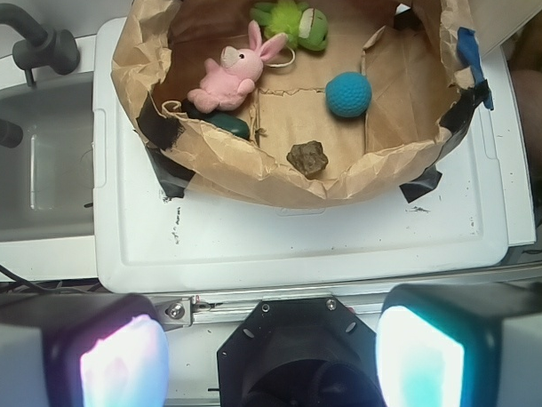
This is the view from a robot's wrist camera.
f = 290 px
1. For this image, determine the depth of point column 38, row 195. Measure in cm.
35.7
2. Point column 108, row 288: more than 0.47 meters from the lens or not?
Nope.
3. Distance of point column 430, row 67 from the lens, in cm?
27.7
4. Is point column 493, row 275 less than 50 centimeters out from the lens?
Yep.
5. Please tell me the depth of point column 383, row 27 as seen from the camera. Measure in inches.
10.8
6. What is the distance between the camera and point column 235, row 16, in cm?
29.0
